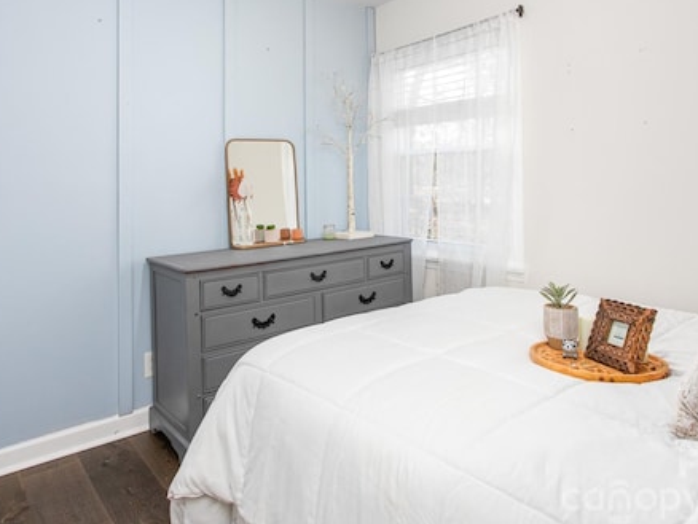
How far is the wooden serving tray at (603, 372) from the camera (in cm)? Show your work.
Opposite edges: (529, 356), (670, 373)
Real span ≈ 37.0 cm
Span in the image = √((670 - 529)² + (373 - 356)²) = 142 px
Focal length ≈ 500 px
Distance = focal length × real span / span in the image = 500 × 37.0 / 142 = 130.3 cm
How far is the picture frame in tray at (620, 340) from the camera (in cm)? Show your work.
Opposite edges: (628, 303), (613, 368)
Real span ≈ 17.8 cm
Span in the image = √((628 - 613)² + (368 - 303)²) = 67 px
Distance = focal length × real span / span in the image = 500 × 17.8 / 67 = 132.8 cm
